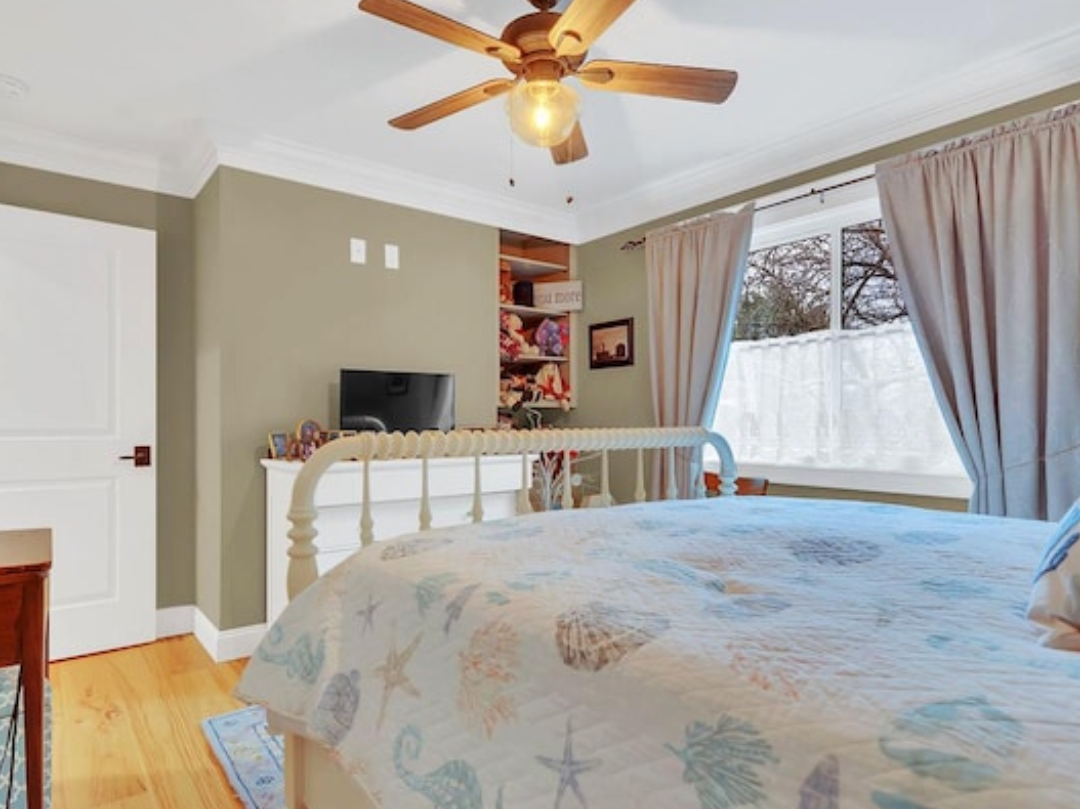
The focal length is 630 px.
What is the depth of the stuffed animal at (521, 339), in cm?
400.8
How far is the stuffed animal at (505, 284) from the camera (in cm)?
400.0
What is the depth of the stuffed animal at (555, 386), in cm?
418.0
